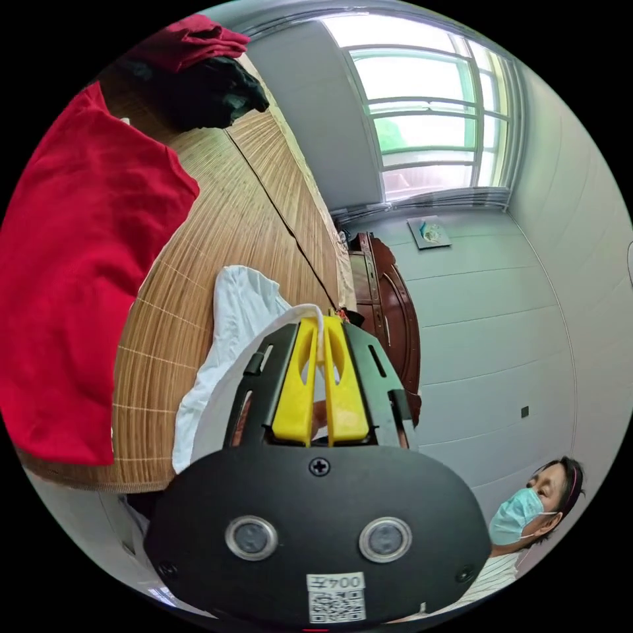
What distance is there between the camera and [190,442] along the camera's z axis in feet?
0.790

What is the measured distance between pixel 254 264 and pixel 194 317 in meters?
0.269

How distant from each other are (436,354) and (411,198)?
2324 mm

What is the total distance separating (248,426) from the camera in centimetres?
6.1

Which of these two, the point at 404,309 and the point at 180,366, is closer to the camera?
the point at 180,366

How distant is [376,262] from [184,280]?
244.8cm

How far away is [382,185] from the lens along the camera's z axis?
2.208 m

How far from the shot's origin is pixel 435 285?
2072mm

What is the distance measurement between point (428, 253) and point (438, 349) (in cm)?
134.5

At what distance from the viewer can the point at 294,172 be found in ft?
3.177

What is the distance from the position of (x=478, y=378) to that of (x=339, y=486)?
7.802 ft

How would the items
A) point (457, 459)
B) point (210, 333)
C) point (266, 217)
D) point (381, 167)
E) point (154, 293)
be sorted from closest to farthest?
point (154, 293)
point (210, 333)
point (266, 217)
point (457, 459)
point (381, 167)

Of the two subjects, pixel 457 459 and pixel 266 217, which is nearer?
pixel 266 217

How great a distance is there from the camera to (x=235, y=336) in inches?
15.93

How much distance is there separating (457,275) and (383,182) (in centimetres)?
168.4

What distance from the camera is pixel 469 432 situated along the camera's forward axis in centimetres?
136.7

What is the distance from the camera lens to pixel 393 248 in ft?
8.145

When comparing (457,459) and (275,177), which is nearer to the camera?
(275,177)

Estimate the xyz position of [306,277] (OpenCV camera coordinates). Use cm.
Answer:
(-5.6, -22.9, 94.5)

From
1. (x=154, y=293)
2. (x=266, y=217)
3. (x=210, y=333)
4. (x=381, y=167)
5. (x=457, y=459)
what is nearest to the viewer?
(x=154, y=293)

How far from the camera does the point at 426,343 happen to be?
1.898 metres

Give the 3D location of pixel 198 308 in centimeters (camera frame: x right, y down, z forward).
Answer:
(-23.5, -2.6, 32.4)

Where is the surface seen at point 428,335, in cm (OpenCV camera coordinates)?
(127.3, 15.7, 191.6)
